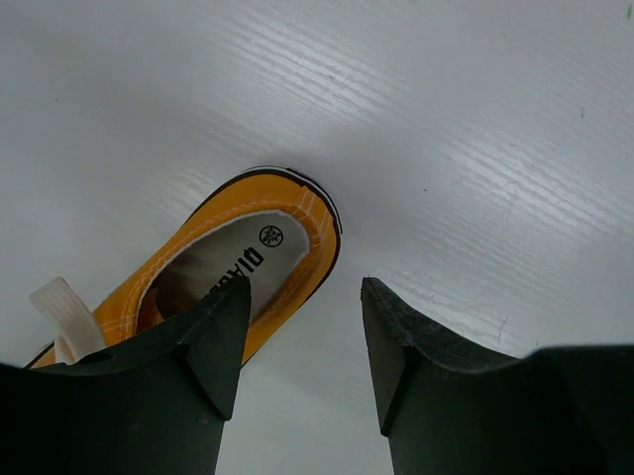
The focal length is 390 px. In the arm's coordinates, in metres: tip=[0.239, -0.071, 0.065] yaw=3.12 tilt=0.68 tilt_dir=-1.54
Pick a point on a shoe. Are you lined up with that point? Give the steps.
Shoe: pixel (267, 228)
Where the gripper would land if it went straight down: (307, 274)
Offset right in the image ≈ -0.016 m
Offset up in the image ≈ 0.020 m
Image right, in the arm's axes = (cos(yaw), sin(yaw)) = (cos(3.12), sin(3.12)) = (-1.000, 0.022)
Image up, in the arm's axes = (-sin(yaw), cos(yaw)) = (-0.022, -1.000)
Move = offset right · image right + offset up · image up = -0.016 · (-1.000, 0.022) + 0.020 · (-0.022, -1.000) = (0.016, -0.020) m
Target = tip + move = (0.239, -0.071) + (0.016, -0.020) = (0.255, -0.091) m
Length of the move = √(0.016² + (-0.020)²) = 0.026 m
Lined up (within 0.02 m)? 0.026 ≥ 0.02, so no
